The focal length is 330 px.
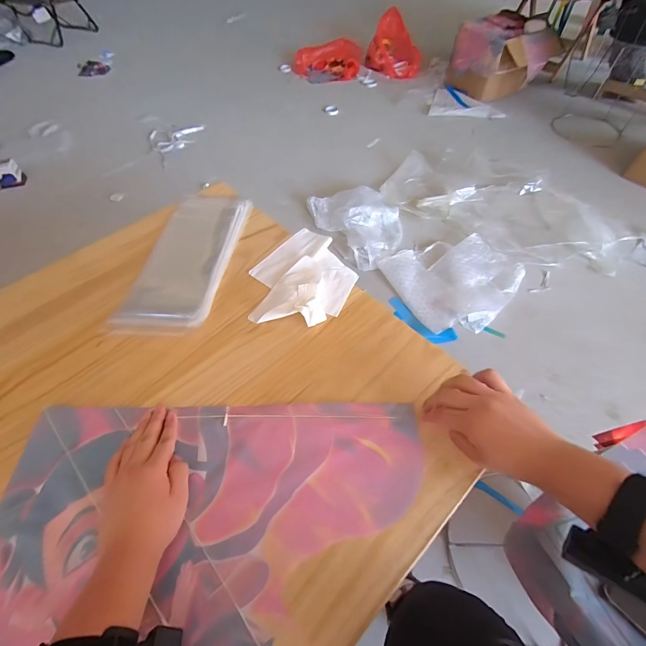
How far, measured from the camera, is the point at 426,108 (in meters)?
1.77

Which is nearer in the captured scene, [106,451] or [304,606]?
[304,606]

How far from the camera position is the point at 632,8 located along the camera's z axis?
1.17m

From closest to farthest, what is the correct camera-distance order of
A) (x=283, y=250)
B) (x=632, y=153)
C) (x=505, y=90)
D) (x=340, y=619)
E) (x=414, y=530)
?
(x=340, y=619) < (x=414, y=530) < (x=283, y=250) < (x=632, y=153) < (x=505, y=90)

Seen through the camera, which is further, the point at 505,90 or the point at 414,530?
the point at 505,90

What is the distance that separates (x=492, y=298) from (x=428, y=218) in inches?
18.35

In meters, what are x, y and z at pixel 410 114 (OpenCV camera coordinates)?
(0.480, -1.141, 1.777)

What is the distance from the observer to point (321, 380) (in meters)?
0.49

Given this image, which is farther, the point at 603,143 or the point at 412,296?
the point at 603,143

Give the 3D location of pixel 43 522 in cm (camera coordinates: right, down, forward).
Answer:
(-34.0, 24.2, 39.5)

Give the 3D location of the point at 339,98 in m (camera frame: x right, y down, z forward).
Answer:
(0.099, -1.317, 1.909)

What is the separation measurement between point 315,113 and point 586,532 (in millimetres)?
2183

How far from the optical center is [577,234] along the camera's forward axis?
1.26 meters

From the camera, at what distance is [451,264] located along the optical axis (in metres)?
1.20

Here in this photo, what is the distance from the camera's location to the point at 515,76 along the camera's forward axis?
1731mm

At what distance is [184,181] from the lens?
68.16 inches

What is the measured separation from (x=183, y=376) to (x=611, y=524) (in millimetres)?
539

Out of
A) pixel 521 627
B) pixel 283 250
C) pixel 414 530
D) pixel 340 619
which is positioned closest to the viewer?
pixel 340 619

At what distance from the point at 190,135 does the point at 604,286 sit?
201.7 cm

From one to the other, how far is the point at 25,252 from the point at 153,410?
1771 mm

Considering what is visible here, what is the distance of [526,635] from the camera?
27.57 inches

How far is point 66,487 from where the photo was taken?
41.5 centimetres

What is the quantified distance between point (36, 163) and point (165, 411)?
1.98 meters
